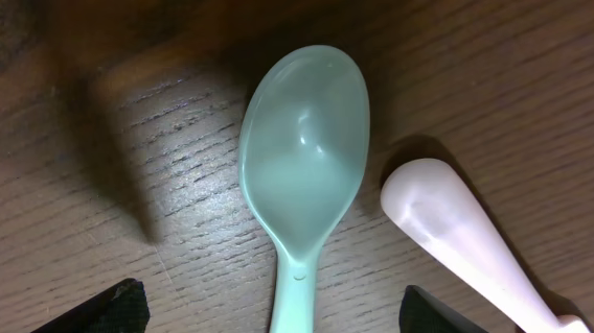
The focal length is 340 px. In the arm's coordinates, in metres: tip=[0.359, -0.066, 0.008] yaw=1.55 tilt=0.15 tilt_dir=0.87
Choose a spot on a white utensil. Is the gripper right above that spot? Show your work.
White utensil: at (431, 205)
Spot straight below the gripper: (261, 260)
Gap right in the image ≈ 0.046 m
Gap up in the image ≈ 0.026 m
Image right, in the arm's axes = (cos(yaw), sin(yaw)) = (cos(1.55), sin(1.55)) = (0.021, 1.000)
Image up, in the arm's axes = (-sin(yaw), cos(yaw)) = (-1.000, 0.021)
Move = gap right * image right + gap up * image up = 0.046 * (0.021, 1.000) + 0.026 * (-1.000, 0.021) = (-0.025, 0.047) m
Target = tip + move = (0.359, -0.066) + (-0.025, 0.047) = (0.334, -0.019) m
Length of the move = sqrt((-0.025)^2 + 0.047^2) = 0.053 m
Lined up (within 0.02 m)? 0.053 >= 0.02, so no
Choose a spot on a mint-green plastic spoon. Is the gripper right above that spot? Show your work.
Mint-green plastic spoon: at (305, 128)
Spot straight below the gripper: (261, 260)
Gap right in the image ≈ 0.010 m
Gap up in the image ≈ 0.049 m
Image right, in the arm's axes = (cos(yaw), sin(yaw)) = (cos(1.55), sin(1.55)) = (0.021, 1.000)
Image up, in the arm's axes = (-sin(yaw), cos(yaw)) = (-1.000, 0.021)
Move = gap right * image right + gap up * image up = 0.010 * (0.021, 1.000) + 0.049 * (-1.000, 0.021) = (-0.049, 0.011) m
Target = tip + move = (0.359, -0.066) + (-0.049, 0.011) = (0.310, -0.055) m
Length of the move = sqrt((-0.049)^2 + 0.011^2) = 0.050 m
Lined up (within 0.02 m)? 0.050 >= 0.02, so no
